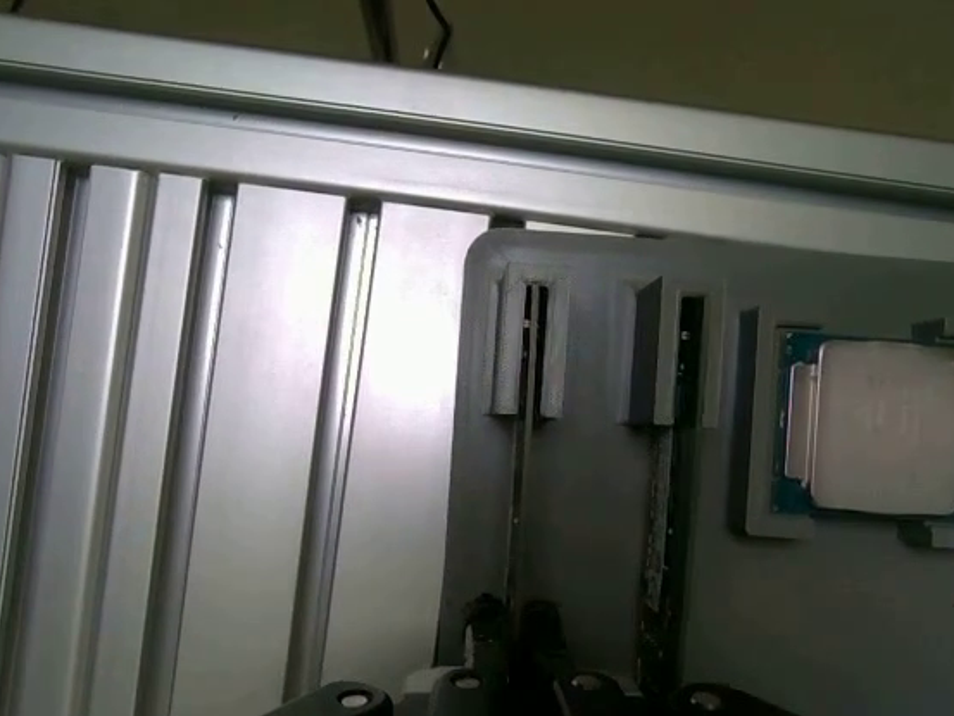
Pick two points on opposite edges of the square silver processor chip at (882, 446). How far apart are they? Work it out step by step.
True span ≈ 4.4 cm
Opposite edges: (878, 512), (890, 342)
Span in the image = sqrt((890 - 878)^2 + (512 - 342)^2) = 170 px
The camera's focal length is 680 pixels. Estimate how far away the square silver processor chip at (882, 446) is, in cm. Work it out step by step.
Distance from the camera = focal length * true span / span in the image = 680 * 4.4 / 170 = 17.6 cm
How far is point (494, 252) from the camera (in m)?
0.19
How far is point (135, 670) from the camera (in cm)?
18.5
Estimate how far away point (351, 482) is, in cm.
18.8
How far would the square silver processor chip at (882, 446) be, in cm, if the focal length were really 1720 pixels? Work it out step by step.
Distance from the camera = focal length * true span / span in the image = 1720 * 4.4 / 170 = 44.5 cm
